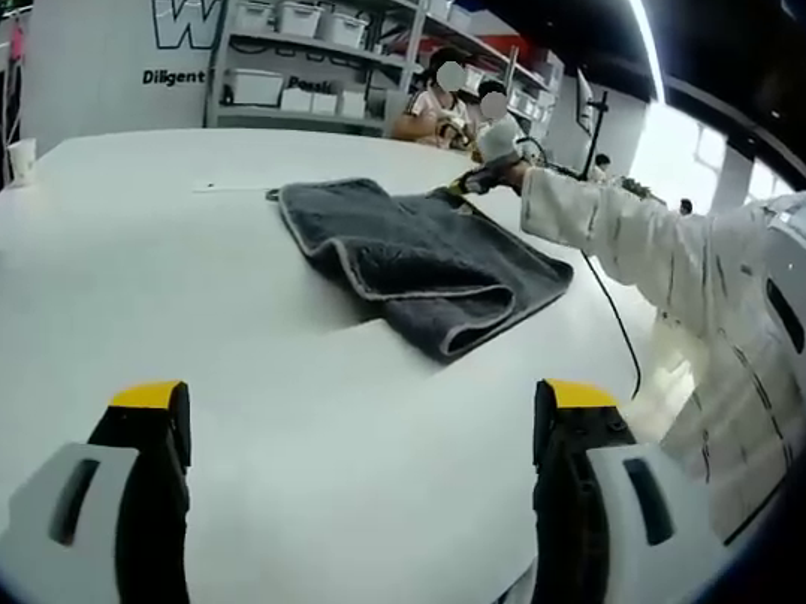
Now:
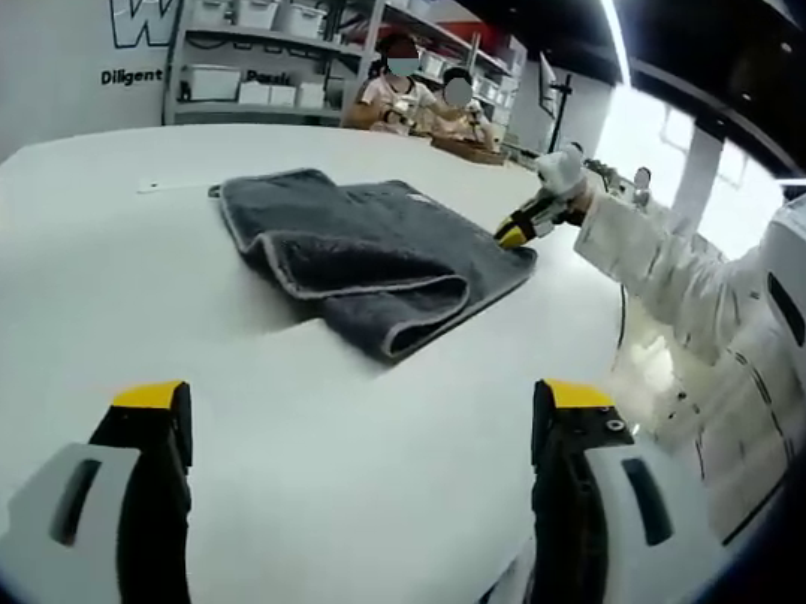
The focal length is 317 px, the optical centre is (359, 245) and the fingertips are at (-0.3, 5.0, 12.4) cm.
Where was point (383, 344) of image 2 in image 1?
[442, 344]
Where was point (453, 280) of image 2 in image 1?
[501, 289]
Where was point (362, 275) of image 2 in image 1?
[422, 281]
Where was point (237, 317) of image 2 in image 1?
[303, 315]
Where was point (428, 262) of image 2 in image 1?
[479, 272]
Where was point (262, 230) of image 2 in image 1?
[329, 235]
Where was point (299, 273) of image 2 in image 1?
[367, 276]
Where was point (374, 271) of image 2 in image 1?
[433, 278]
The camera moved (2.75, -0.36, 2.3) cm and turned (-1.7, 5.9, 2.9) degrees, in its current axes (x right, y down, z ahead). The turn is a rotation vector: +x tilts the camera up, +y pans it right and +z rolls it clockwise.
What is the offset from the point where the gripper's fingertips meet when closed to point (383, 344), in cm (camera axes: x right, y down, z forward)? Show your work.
Match in image 1: (442, 344)
Lens distortion: too large to triangulate
Estimated depth: about 22.2 cm
Right of the camera: about 1.8 cm
Down from the camera: about 7.2 cm
Offset = (right, down, depth) - fingertips = (1.8, 7.2, 22.2) - (-0.3, 5.0, 12.4) = (2.1, 2.2, 9.8) cm
Would the fingertips close on that exact spot? no
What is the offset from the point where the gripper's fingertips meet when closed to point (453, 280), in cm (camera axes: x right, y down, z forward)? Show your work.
Match in image 1: (501, 289)
Lens distortion: too large to triangulate
Estimated depth: about 31.5 cm
Right of the camera: about 9.7 cm
Down from the camera: about 3.6 cm
Offset = (right, down, depth) - fingertips = (9.7, 3.6, 31.5) - (-0.3, 5.0, 12.4) = (10.0, -1.4, 19.1) cm
Would the fingertips close on that exact spot? no
